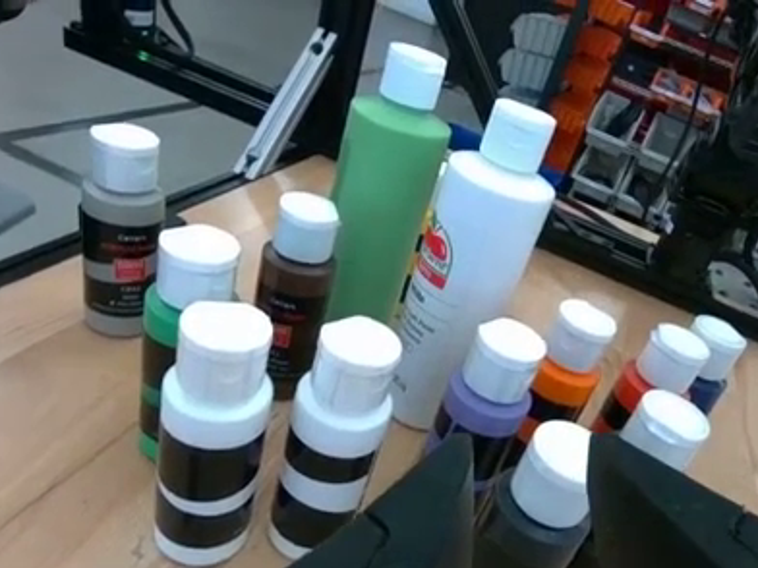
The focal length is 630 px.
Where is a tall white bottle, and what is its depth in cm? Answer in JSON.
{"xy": [472, 252], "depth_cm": 27.4}
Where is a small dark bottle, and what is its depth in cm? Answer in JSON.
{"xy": [536, 522], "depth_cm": 19.6}
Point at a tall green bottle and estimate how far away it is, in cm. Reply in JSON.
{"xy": [387, 165], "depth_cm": 29.3}
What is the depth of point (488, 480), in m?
0.26
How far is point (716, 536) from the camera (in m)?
0.07
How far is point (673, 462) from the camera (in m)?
0.23
